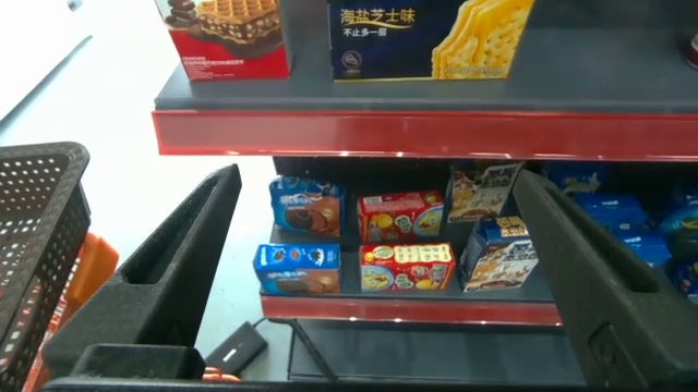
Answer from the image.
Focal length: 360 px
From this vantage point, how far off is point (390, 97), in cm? 31.3 centimetres
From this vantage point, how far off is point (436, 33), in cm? 29.4 centimetres
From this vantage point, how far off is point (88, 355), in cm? 6.3 centimetres
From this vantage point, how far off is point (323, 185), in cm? 63.1 centimetres
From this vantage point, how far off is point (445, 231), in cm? 68.3 centimetres
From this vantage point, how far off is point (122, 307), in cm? 7.2 centimetres
